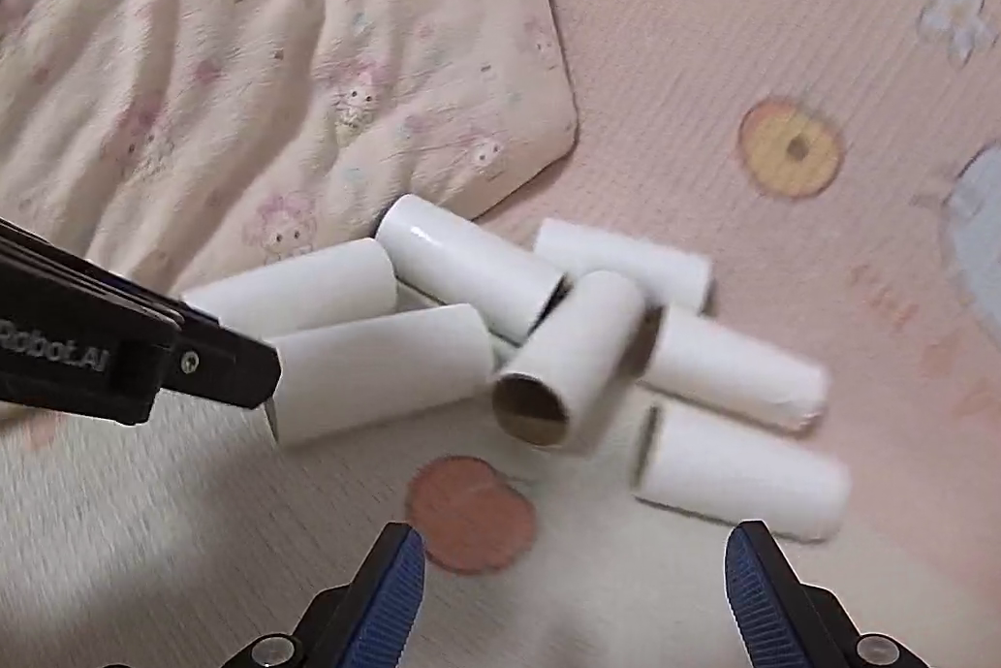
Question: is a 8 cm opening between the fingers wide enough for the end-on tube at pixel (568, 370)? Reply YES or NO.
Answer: YES

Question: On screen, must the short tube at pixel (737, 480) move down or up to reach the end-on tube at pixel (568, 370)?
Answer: up

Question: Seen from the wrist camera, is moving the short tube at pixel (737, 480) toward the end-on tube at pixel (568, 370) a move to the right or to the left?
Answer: left

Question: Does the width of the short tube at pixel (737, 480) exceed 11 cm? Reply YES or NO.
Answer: NO

